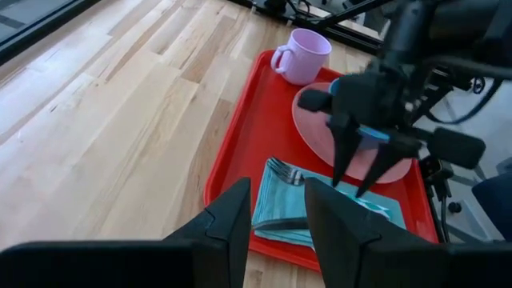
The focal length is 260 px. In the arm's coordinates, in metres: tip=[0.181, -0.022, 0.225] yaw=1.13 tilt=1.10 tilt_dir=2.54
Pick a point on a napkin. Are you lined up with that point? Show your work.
Napkin: at (280, 203)
Where the gripper would land if lowered straight down: below the picture
Offset right in the picture ≈ 0.090 m
Offset up in the picture ≈ 0.125 m
Picture right, in the arm's axes = (cos(yaw), sin(yaw)) = (cos(1.13), sin(1.13)) = (0.427, 0.904)
Picture up, in the arm's axes = (-sin(yaw), cos(yaw)) = (-0.904, 0.427)
Move = offset right × picture right + offset up × picture up = 0.090 × (0.427, 0.904) + 0.125 × (-0.904, 0.427) = (-0.075, 0.135) m
Goal = tip + move = (0.181, -0.022) + (-0.075, 0.135) = (0.106, 0.113) m
Length of the move = √((-0.075)² + 0.135²) = 0.154 m
Lined up (within 0.02 m)? 0.154 ≥ 0.02, so no
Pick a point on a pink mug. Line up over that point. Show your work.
Pink mug: at (302, 55)
Where the gripper would land if lowered straight down: below the picture
Offset right in the picture ≈ 0.118 m
Offset up in the picture ≈ 0.395 m
Picture right, in the arm's axes = (cos(yaw), sin(yaw)) = (cos(1.13), sin(1.13)) = (0.427, 0.904)
Picture up, in the arm's axes = (-sin(yaw), cos(yaw)) = (-0.904, 0.427)
Move = offset right × picture right + offset up × picture up = 0.118 × (0.427, 0.904) + 0.395 × (-0.904, 0.427) = (-0.307, 0.275) m
Goal = tip + move = (0.181, -0.022) + (-0.307, 0.275) = (-0.126, 0.253) m
Length of the move = √((-0.307)² + 0.275²) = 0.412 m
Lined up before moving (within 0.02 m)? 0.412 ≥ 0.02, so no
